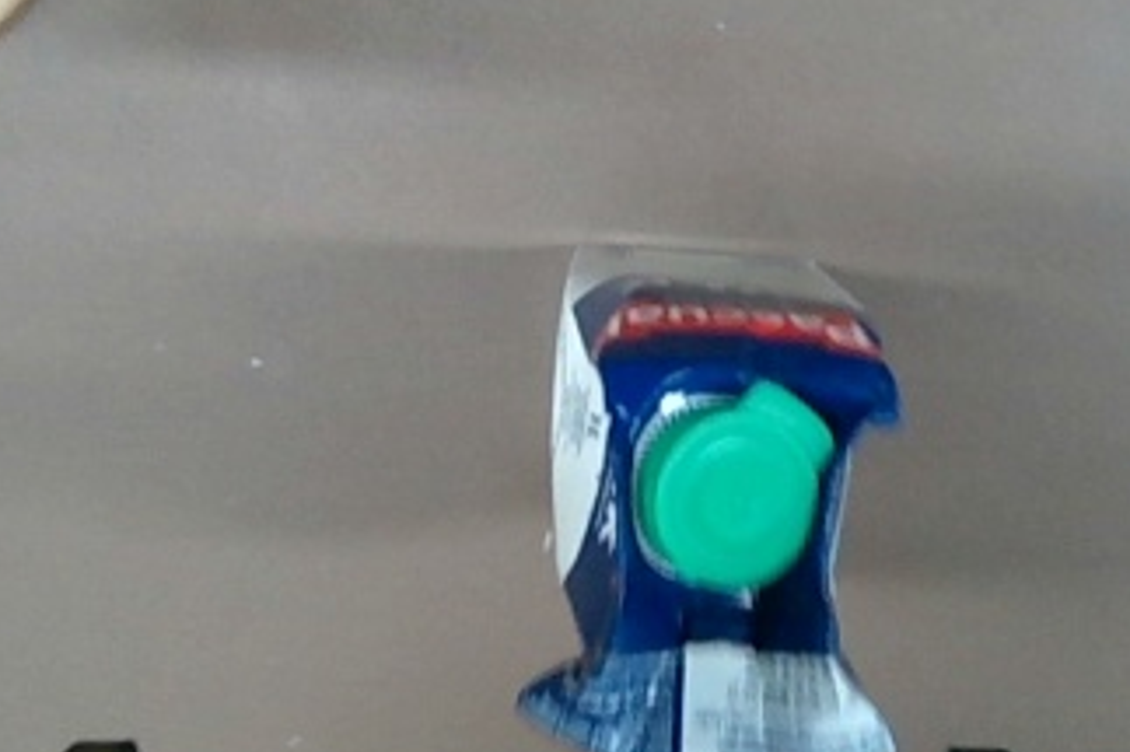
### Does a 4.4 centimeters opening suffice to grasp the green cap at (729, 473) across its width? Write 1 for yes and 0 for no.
1

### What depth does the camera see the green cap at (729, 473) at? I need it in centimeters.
Close to 23.2 centimeters.

